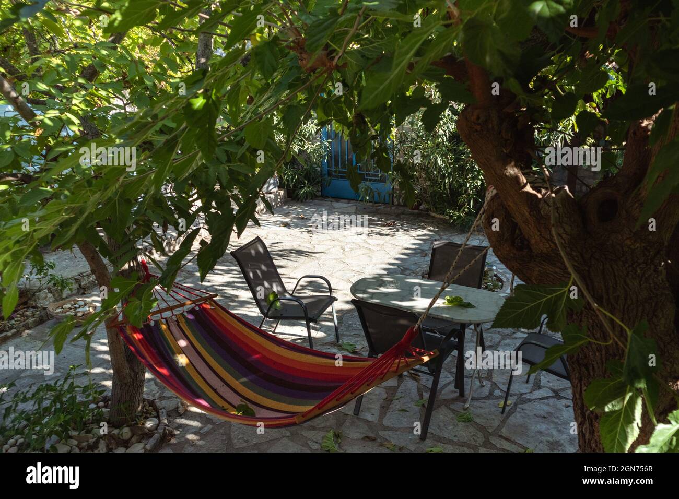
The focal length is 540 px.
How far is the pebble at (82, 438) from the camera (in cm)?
291.6
